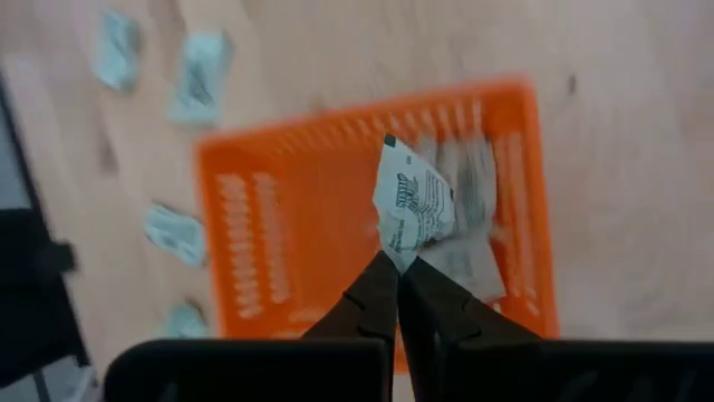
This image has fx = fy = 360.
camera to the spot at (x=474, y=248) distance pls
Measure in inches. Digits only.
6.9
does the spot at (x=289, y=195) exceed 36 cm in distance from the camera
no
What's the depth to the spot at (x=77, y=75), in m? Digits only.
0.273
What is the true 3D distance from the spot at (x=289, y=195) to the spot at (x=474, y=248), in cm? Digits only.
11.0
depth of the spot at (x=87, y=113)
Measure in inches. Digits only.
10.8
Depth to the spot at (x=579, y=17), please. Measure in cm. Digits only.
16.9
